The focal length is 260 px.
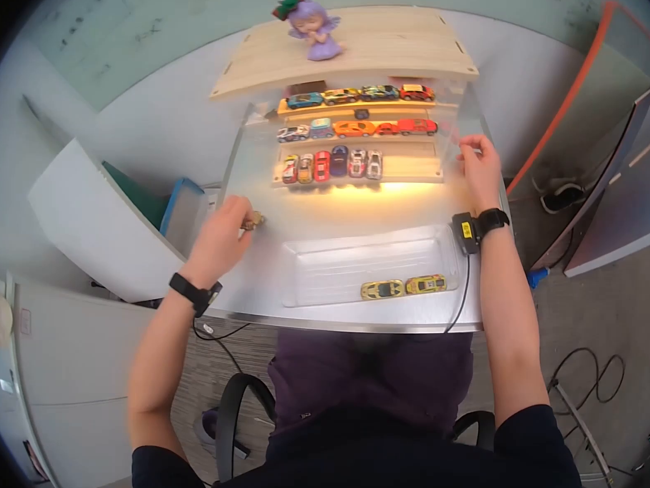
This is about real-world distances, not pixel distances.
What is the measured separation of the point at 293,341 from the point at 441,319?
27.0cm

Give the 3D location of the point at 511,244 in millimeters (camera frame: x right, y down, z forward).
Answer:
(286, -1, 318)

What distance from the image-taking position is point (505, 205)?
38.7cm

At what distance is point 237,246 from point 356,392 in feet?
1.113

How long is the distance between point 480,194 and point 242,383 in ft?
1.926

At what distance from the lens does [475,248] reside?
14.02 inches

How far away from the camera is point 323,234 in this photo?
464 millimetres

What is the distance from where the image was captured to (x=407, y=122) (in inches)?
15.77

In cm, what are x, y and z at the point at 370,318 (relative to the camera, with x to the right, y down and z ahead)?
(7.5, 12.4, 41.2)

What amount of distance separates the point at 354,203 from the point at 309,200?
0.083m

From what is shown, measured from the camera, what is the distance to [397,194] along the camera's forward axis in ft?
1.485

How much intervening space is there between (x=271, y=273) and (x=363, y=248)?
0.171m

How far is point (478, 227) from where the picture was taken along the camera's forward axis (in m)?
0.356

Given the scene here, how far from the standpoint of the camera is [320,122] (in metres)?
0.424

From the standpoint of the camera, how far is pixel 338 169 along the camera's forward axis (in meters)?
0.454

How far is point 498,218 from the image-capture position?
1.076 feet

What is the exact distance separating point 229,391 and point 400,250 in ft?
1.483

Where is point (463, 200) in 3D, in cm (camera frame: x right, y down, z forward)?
(25.7, -8.4, 42.2)
